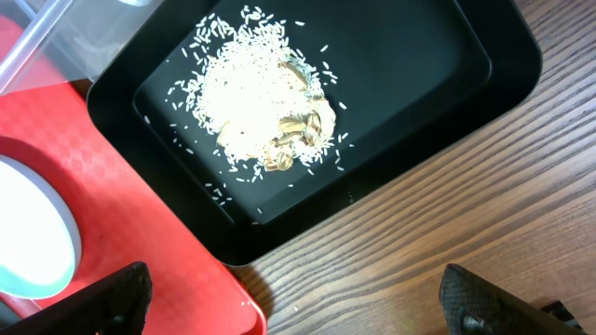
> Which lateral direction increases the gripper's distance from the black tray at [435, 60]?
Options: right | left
left
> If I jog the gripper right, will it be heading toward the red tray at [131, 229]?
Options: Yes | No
No
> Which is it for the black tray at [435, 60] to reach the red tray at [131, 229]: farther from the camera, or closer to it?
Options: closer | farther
farther
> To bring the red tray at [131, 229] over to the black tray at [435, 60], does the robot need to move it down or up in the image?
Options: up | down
up
